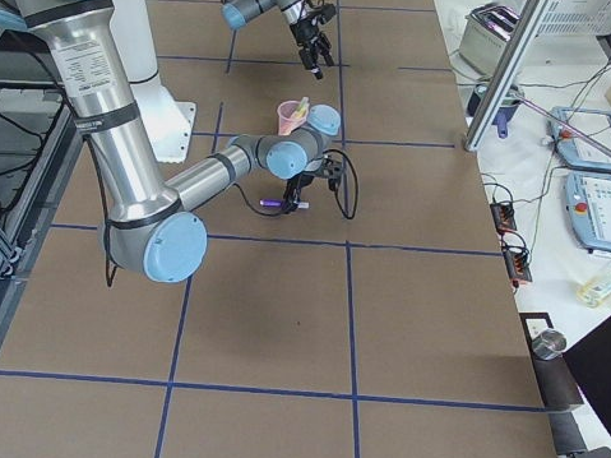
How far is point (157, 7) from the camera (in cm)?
191.6
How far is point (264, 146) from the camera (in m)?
1.039
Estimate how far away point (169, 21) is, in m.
1.863
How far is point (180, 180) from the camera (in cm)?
94.9
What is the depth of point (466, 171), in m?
1.394
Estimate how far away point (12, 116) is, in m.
2.605
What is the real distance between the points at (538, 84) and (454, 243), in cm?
100.8
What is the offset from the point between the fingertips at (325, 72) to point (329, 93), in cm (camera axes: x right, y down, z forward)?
3.6, 1.1, 16.3
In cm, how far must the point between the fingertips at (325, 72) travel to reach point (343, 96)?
17.5
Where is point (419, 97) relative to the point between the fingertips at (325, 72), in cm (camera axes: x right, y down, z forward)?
33.5, 3.0, 14.7
